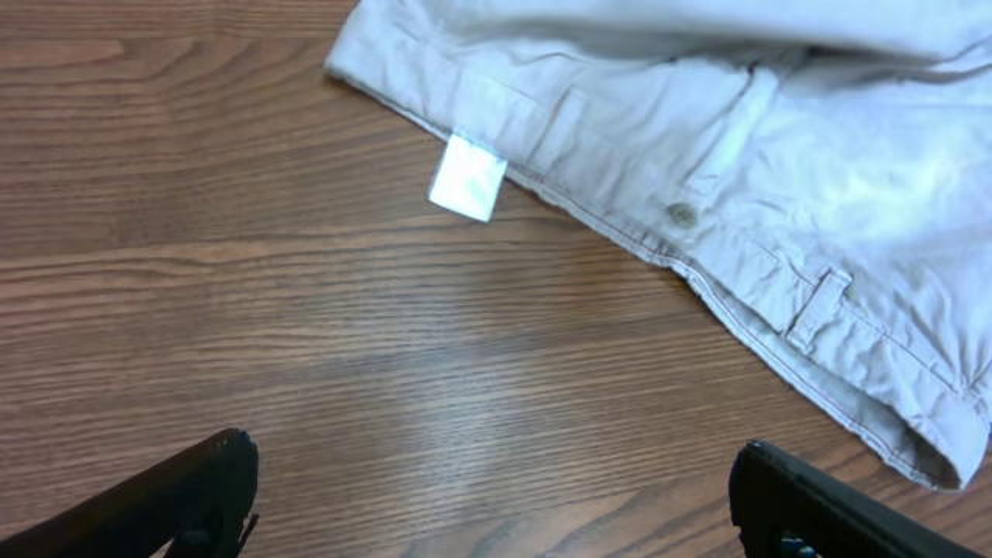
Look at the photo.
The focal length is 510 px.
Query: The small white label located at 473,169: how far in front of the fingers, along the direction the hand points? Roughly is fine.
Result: Something like 22 cm.
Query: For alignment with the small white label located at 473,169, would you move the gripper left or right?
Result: Going by the photo, left.
